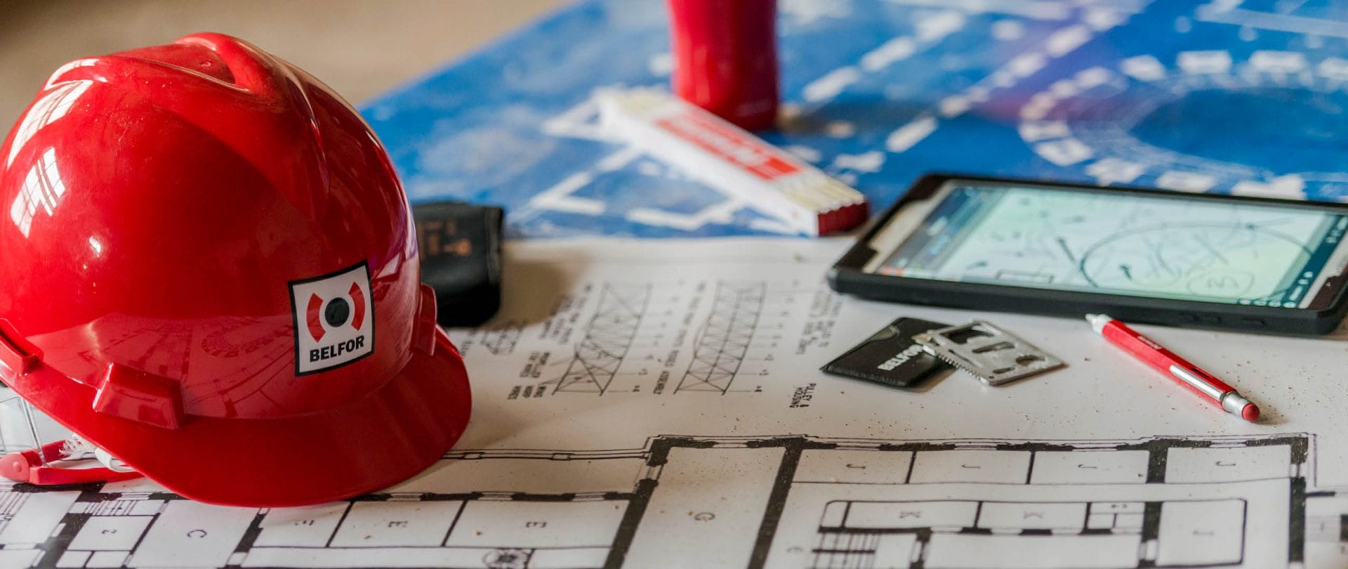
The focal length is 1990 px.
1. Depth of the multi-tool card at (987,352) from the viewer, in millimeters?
It's 918 millimeters away.
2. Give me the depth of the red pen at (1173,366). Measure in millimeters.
879 millimeters, roughly.
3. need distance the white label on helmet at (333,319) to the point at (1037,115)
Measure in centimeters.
The distance is about 54 centimeters.
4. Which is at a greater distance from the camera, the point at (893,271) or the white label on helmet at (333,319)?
The point at (893,271) is the more distant one.
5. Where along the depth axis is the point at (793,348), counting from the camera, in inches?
About 37 inches from the camera.
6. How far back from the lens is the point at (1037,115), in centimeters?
121 centimeters.
